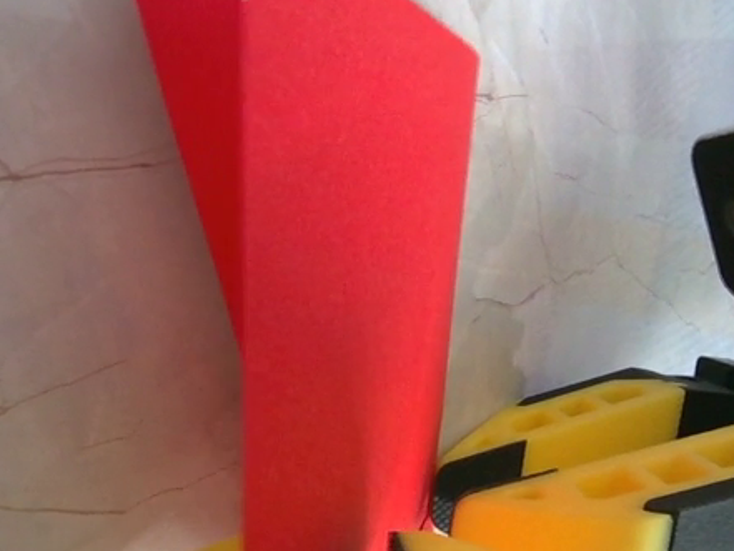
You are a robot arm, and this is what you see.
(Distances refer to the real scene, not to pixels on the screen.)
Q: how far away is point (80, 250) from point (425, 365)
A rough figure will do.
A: 0.07 m
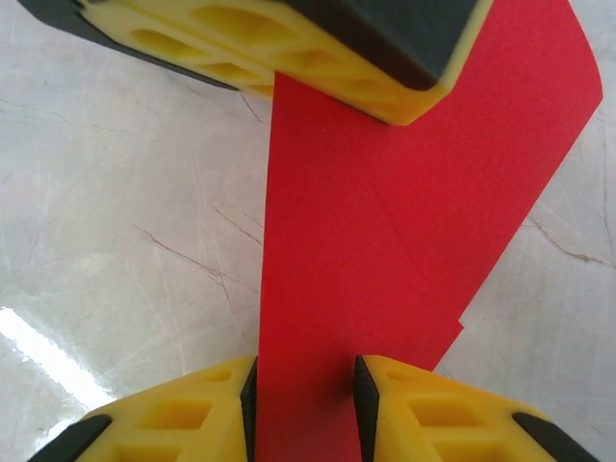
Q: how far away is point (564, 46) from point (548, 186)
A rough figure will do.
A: 0.05 m
